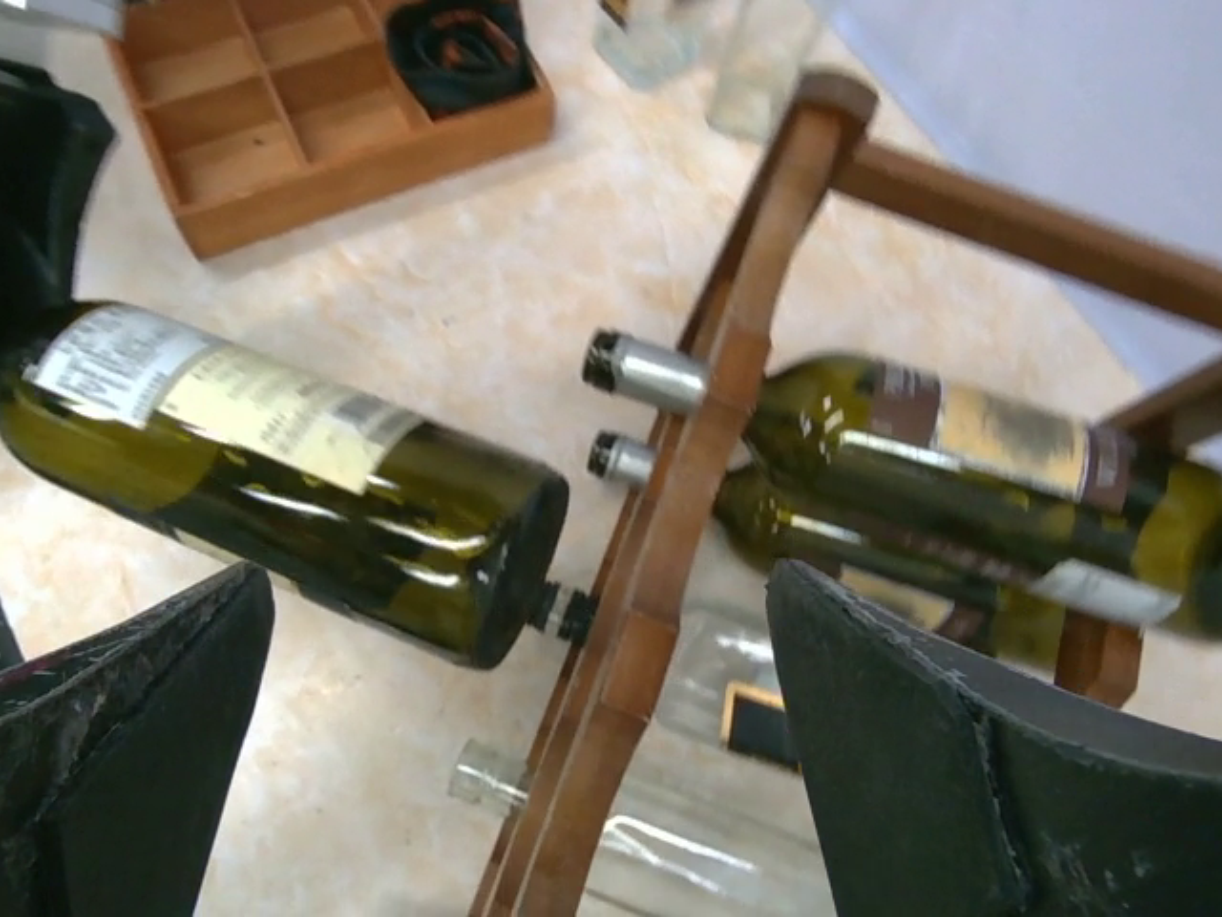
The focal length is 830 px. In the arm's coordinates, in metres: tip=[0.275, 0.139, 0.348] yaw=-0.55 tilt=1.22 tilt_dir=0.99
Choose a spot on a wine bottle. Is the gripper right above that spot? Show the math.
Wine bottle: at (1011, 491)
Going straight down, the gripper lands at: (495, 661)
Gap right in the picture: about 0.210 m
Gap up in the picture: about 0.074 m
Picture right, in the arm's axes = (cos(yaw), sin(yaw)) = (cos(-0.55), sin(-0.55)) = (0.853, -0.523)
Picture up, in the arm's axes = (-sin(yaw), cos(yaw)) = (0.523, 0.853)
Move = gap right * picture right + gap up * picture up = 0.210 * (0.853, -0.523) + 0.074 * (0.523, 0.853) = (0.218, -0.047) m
Goal = tip + move = (0.275, 0.139) + (0.218, -0.047) = (0.493, 0.092) m
Distance to move = sqrt(0.218^2 + (-0.047)^2) = 0.223 m
Lined up (within 0.02 m)? 0.223 >= 0.02, so no
